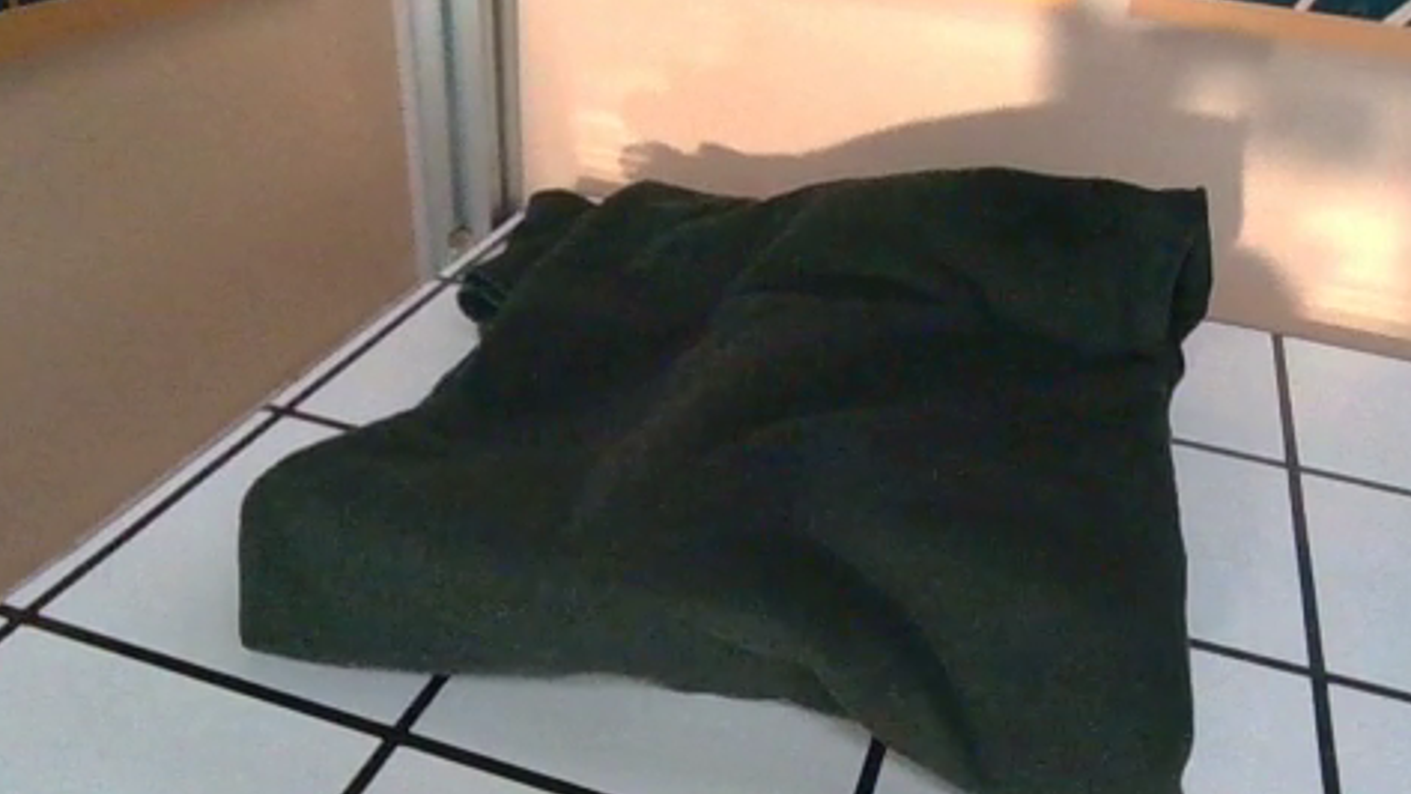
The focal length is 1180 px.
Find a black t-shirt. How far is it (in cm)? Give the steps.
Pixel: (768, 470)
Endpoints: (350, 430), (1176, 512)
Size in pixels = √((1176 − 350)² + (512 − 430)²) = 830 px
Physical size ≈ 19.6 cm
Depth = focal length × physical size ÷ size in pixels = 1180 × 19.6 ÷ 830 = 27.9 cm
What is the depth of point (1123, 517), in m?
0.264
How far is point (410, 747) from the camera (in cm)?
25.3
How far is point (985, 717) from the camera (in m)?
0.240
